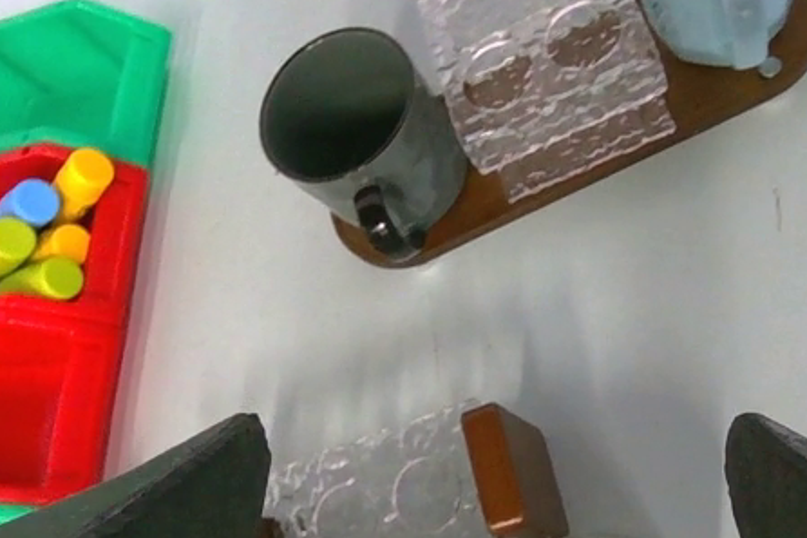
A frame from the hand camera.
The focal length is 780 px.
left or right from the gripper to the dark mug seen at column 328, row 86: left
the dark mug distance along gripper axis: 11.8 inches
